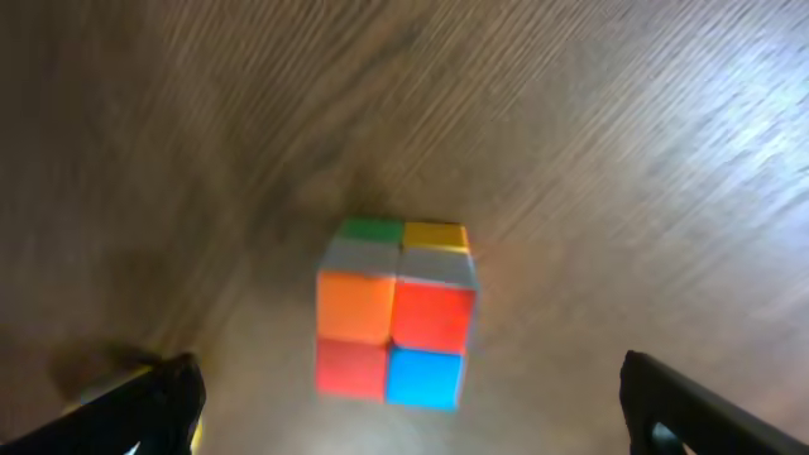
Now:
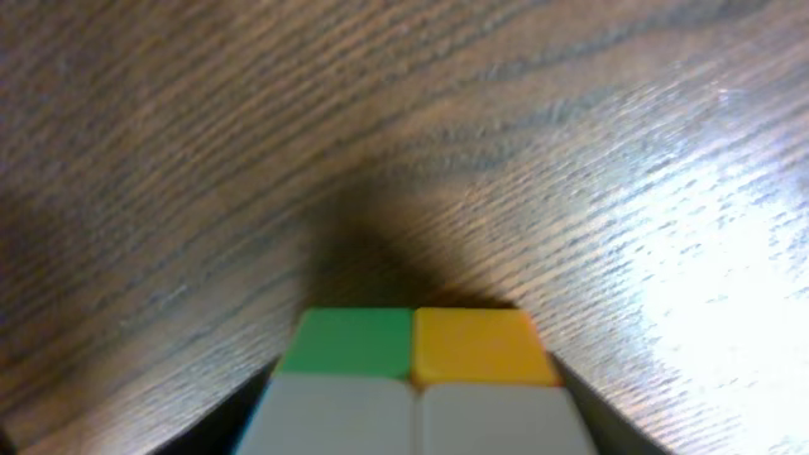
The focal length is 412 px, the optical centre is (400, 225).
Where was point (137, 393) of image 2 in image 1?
[232, 331]
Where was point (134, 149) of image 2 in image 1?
[183, 209]
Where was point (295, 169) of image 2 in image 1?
[253, 191]
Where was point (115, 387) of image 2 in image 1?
[221, 331]
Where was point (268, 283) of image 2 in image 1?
[266, 250]
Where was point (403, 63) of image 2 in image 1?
[277, 124]
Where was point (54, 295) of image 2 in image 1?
[177, 292]
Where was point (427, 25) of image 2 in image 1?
[278, 103]
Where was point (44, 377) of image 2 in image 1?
[188, 336]
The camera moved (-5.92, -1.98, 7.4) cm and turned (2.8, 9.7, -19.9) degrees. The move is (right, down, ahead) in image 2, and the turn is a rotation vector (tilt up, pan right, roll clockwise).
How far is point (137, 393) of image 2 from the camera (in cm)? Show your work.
Same point in image 1: (232, 331)
Lens distortion: small
Without the rotation = (232, 331) rotated by (-2.8, -9.7, 19.9) degrees = (109, 280)
Shift in y = 280 − 393 = -113 px
Pixels from centre = 280 − 225 = 55 px
Depth = (focal length × move down − pixels from centre × move ahead) / shift = (412 × (-1.98) − 55 × 7.4) / (-113) = (-815.76 − 407) / (-113) = -1222.76 / (-113) = 10.8 cm
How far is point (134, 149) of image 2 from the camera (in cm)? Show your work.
Same point in image 1: (183, 209)
Lens distortion: small
Without the rotation = (183, 209) rotated by (-2.8, -9.7, 19.9) degrees = (105, 135)
Shift in x = 105 − 134 = -29 px
Pixels from centre = 105 − 400 = -295 px
Depth = (focal length × move right − pixels from centre × move ahead) / shift = (412 × (-5.92) − (-295) × 7.4) / (-29) = (-2439.04 − (-2183)) / (-29) = -256.04 / (-29) = 8.8 cm
